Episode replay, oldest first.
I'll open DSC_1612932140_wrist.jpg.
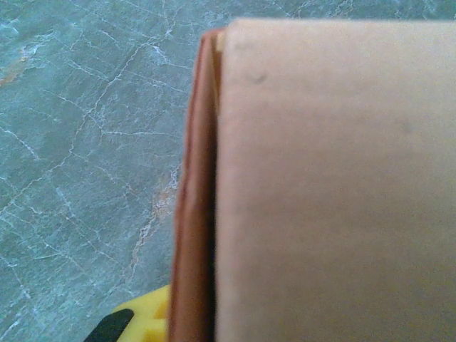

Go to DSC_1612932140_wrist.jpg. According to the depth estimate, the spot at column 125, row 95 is 5.5 in from the camera.
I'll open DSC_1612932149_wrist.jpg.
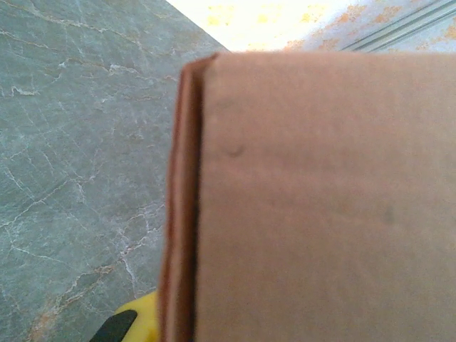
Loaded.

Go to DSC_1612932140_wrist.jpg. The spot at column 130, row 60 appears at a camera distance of 5.7 in.
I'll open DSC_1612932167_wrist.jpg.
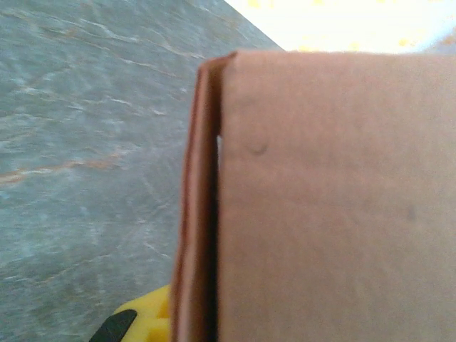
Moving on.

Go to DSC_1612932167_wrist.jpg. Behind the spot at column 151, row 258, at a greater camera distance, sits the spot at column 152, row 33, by 2.6 in.
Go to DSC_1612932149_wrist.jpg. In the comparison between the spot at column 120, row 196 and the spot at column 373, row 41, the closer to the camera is the spot at column 120, row 196.
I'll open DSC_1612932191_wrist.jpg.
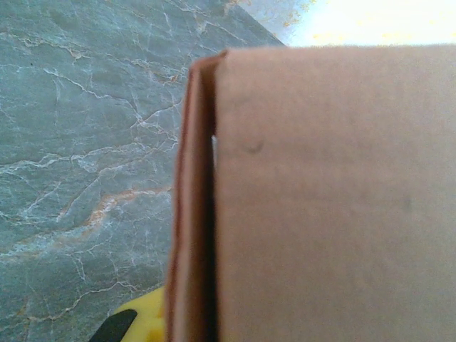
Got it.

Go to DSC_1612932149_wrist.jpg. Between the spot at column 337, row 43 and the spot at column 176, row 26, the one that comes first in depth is the spot at column 176, row 26.
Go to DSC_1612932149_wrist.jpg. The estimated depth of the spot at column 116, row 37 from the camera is 10.9 in.
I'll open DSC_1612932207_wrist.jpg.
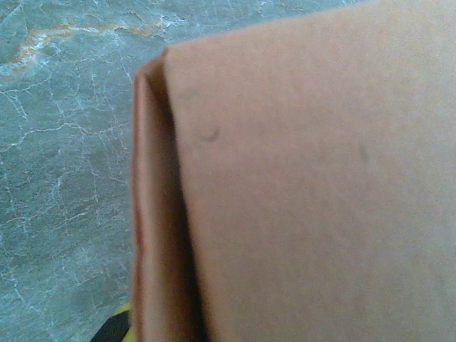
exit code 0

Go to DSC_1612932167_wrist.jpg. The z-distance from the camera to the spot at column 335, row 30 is 17.5 in.
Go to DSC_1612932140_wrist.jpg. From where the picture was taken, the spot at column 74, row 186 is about 4.8 in away.
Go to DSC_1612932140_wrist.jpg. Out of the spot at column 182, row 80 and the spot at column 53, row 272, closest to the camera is the spot at column 53, row 272.
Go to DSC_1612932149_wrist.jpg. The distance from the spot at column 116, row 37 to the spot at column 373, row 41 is 24.0 in.
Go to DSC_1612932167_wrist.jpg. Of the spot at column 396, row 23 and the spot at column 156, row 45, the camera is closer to the spot at column 156, row 45.
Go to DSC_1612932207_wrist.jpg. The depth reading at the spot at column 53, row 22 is 5.4 in.
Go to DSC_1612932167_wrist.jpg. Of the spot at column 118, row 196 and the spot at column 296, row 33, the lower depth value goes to the spot at column 118, row 196.
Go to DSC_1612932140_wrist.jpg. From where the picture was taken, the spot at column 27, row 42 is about 5.6 in away.
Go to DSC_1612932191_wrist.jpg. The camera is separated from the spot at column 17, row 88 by 5.5 in.
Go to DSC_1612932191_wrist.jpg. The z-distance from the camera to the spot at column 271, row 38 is 14.2 in.
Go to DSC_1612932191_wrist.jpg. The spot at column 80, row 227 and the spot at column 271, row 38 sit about 12.9 in from each other.
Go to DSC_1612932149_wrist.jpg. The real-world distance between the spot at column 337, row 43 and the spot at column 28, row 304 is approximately 28.4 in.
